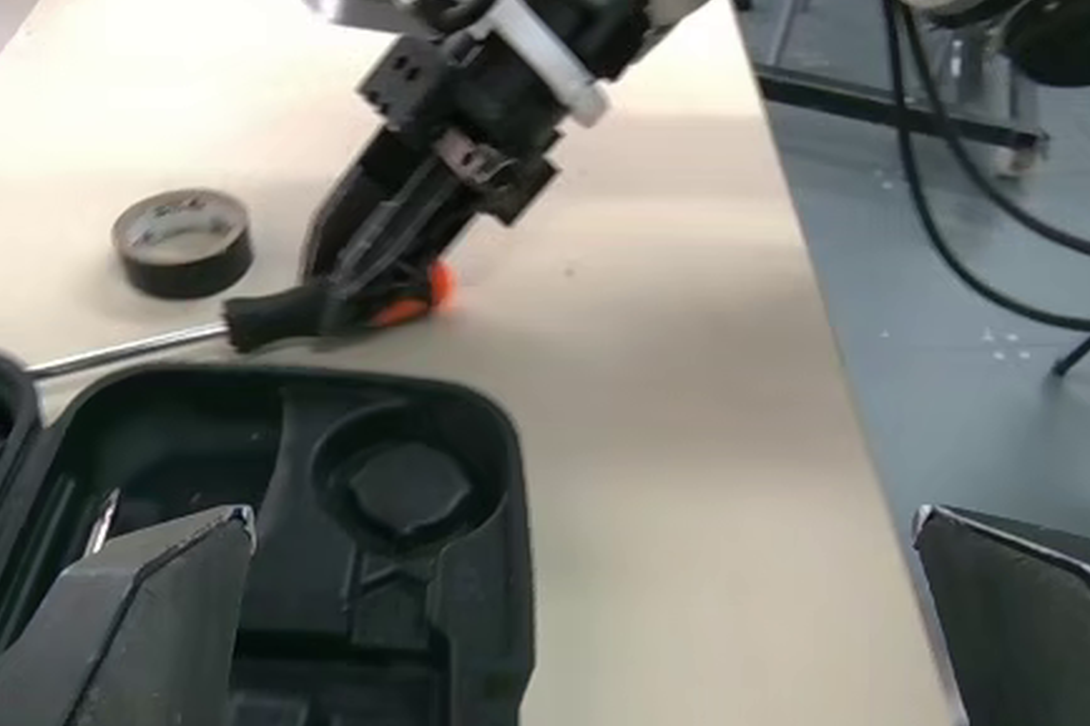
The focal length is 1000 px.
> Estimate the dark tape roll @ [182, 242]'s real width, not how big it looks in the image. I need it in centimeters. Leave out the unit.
4.9
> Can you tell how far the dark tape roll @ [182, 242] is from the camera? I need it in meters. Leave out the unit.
0.371
